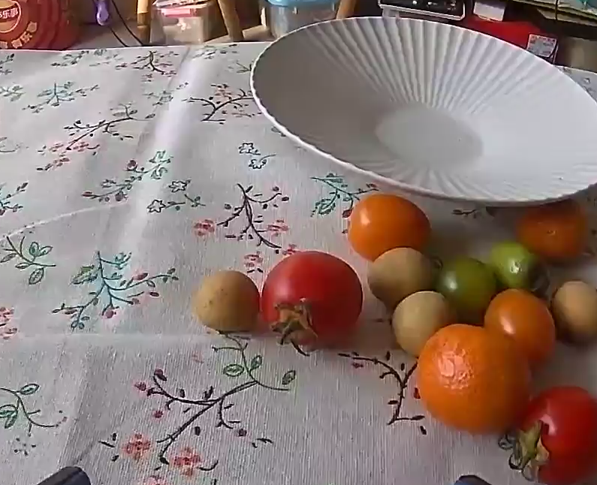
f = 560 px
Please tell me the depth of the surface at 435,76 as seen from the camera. About 36.3 centimetres
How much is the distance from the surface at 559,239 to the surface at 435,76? About 16.1 centimetres
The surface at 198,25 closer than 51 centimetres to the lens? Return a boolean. False
